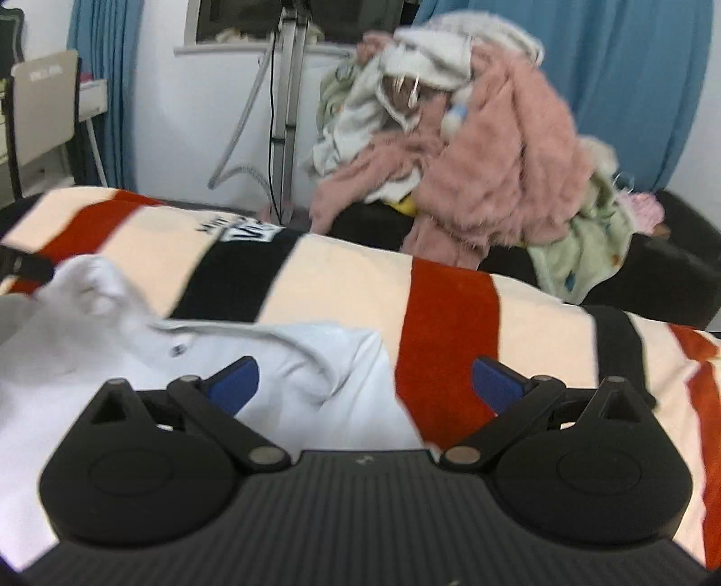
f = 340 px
### The shirt seen at (113, 343) to the spot at pixel (385, 217), how far in inches?
28.3 inches.

### Please report the distance between the lens and the shirt seen at (113, 343). I need it in inches.
7.9 inches.

### Say the depth of the spot at pixel (385, 217). I need it in inches.
33.3 inches.

### how far the spot at pixel (524, 115) from the spot at pixel (478, 71)
I need it in inches.
6.4 inches.

### What's the camera depth reading for the spot at pixel (524, 115) in inches?
27.1 inches.

